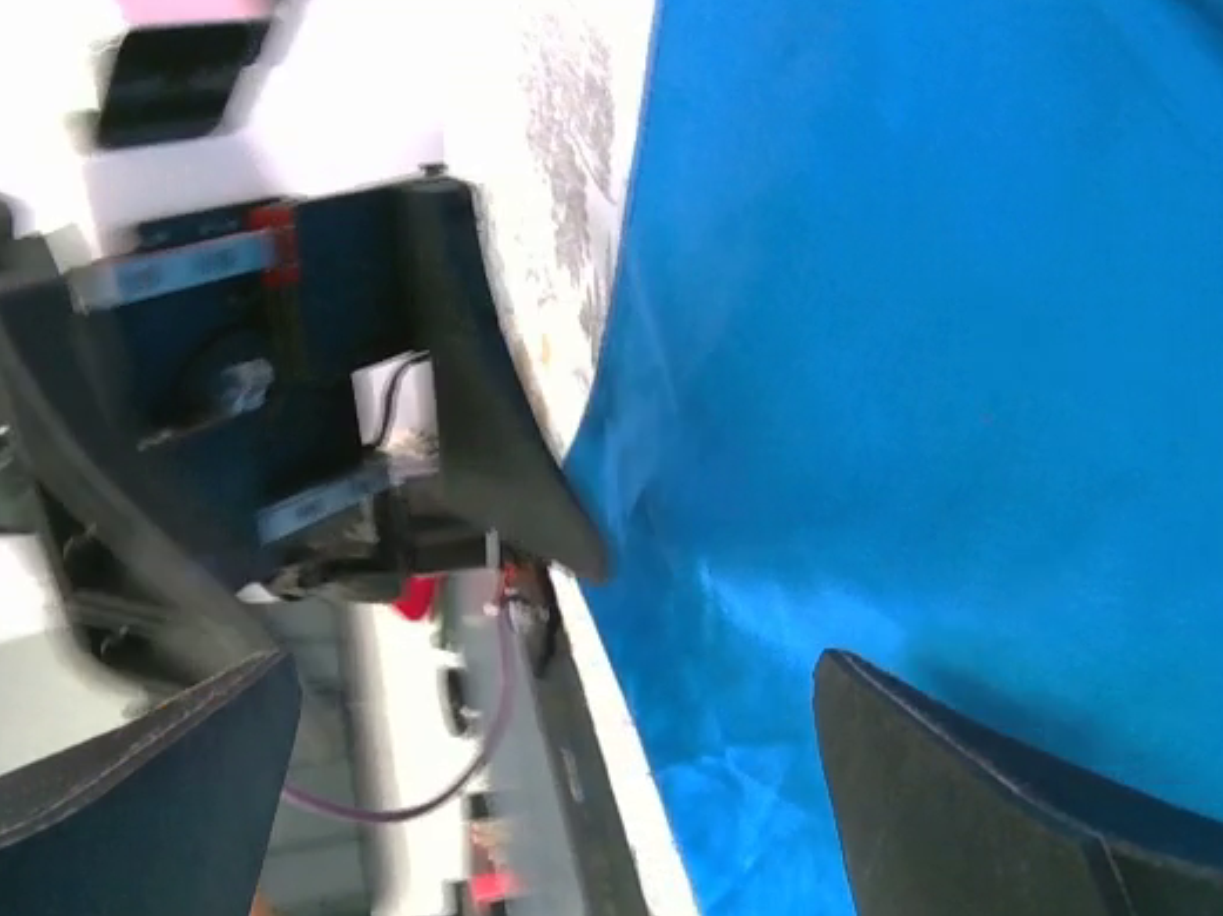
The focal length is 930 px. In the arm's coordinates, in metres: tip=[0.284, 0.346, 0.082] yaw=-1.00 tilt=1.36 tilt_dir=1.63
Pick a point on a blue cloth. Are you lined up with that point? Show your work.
Blue cloth: at (954, 398)
Where the gripper would land, going straight down: (890, 628)
Error right in the image ~ 0.009 m
Error up in the image ~ 0.043 m
Image right, in the arm's axes = (cos(yaw), sin(yaw)) = (cos(-1.00), sin(-1.00)) = (0.540, -0.841)
Image up, in the arm's axes = (-sin(yaw), cos(yaw)) = (0.841, 0.540)
Move = error right * image right + error up * image up = 0.009 * (0.540, -0.841) + 0.043 * (0.841, 0.540) = (0.041, 0.016) m
Goal = tip + move = (0.284, 0.346) + (0.041, 0.016) = (0.325, 0.362) m
Distance to move = sqrt(0.041**2 + 0.016**2) = 0.044 m
Lined up (within 0.02 m)? 0.044 >= 0.02, so no
